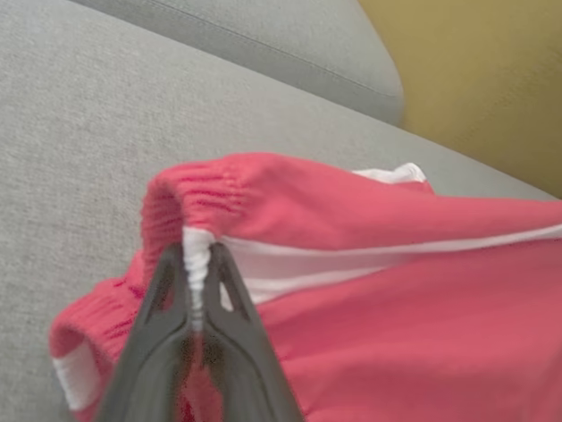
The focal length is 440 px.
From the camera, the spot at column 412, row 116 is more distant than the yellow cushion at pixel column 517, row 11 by 4.0 inches.
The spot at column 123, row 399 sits 2.4 inches from the camera.
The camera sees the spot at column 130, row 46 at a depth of 11.2 inches.
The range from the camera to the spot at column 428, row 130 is 26.9 inches.
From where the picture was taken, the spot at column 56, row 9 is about 10.6 inches away.
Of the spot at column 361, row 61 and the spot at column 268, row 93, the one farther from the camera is the spot at column 361, row 61.
